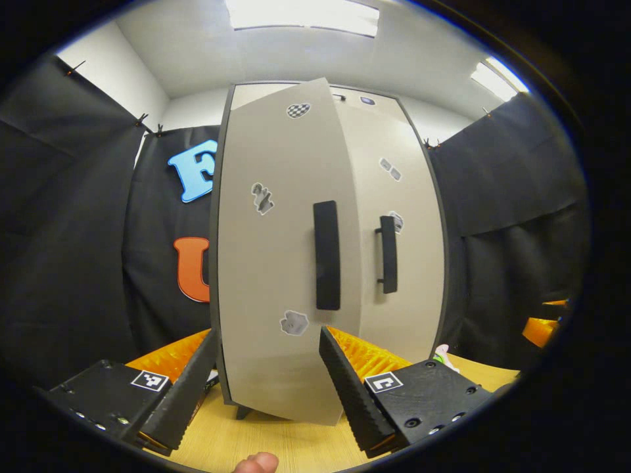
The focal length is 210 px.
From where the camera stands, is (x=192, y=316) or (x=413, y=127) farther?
(x=192, y=316)

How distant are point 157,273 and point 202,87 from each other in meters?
1.962

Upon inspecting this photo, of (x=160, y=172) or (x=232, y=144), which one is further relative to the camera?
(x=160, y=172)

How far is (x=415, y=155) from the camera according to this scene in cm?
41.0

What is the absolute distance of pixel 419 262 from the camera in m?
0.358

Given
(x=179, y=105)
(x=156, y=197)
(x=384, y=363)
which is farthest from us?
(x=179, y=105)

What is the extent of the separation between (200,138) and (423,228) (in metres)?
1.106

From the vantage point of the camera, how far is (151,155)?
0.762 m

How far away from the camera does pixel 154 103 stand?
1.043m

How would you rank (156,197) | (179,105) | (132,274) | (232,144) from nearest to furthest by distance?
1. (232,144)
2. (132,274)
3. (156,197)
4. (179,105)

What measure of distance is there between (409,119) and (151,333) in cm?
130.3

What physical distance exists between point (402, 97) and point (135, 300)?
2525 mm

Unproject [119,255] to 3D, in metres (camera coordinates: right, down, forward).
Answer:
(-0.794, 0.092, 0.578)

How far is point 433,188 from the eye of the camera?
0.413 meters

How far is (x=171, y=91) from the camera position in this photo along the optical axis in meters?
1.187

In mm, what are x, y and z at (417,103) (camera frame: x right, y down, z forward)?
(1028, -1371, 1403)

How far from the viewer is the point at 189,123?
1222mm

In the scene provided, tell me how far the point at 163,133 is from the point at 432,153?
165.2 centimetres

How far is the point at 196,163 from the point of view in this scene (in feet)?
2.767

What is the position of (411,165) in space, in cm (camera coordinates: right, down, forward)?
(21.1, -16.9, 39.4)

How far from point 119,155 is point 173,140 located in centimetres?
34.2

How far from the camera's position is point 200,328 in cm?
66.8

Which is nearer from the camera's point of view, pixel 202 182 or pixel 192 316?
pixel 192 316
